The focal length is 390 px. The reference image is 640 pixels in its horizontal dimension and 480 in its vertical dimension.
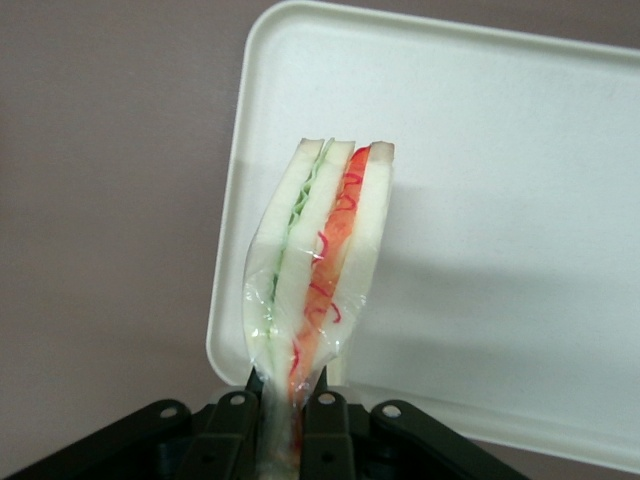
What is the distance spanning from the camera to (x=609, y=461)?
277 millimetres

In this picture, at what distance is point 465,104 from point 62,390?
1.214 ft

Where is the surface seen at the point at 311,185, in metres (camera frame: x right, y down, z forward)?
(-0.005, -0.025, 0.164)

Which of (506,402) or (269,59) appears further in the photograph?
(506,402)

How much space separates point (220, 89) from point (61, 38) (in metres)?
0.116

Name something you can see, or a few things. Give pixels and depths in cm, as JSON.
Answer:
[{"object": "tray", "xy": [500, 221], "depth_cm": 25.8}, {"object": "sandwich", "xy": [318, 271], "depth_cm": 14.0}]

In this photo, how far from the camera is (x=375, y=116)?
25.4 centimetres

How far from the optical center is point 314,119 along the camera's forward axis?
258 millimetres

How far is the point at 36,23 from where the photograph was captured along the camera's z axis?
10.44 inches

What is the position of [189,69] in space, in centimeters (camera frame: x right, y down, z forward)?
(-9.0, -11.9, 26.1)

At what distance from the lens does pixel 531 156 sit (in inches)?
9.85

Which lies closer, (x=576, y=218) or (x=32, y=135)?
(x=576, y=218)

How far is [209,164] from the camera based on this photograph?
27.0 cm

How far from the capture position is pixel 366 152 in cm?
17.8

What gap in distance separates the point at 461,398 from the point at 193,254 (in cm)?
22.0

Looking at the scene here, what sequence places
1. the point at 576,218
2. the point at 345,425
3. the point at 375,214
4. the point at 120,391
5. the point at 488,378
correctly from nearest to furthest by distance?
the point at 345,425, the point at 375,214, the point at 576,218, the point at 488,378, the point at 120,391

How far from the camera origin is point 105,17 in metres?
0.261

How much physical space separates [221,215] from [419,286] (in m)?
0.148
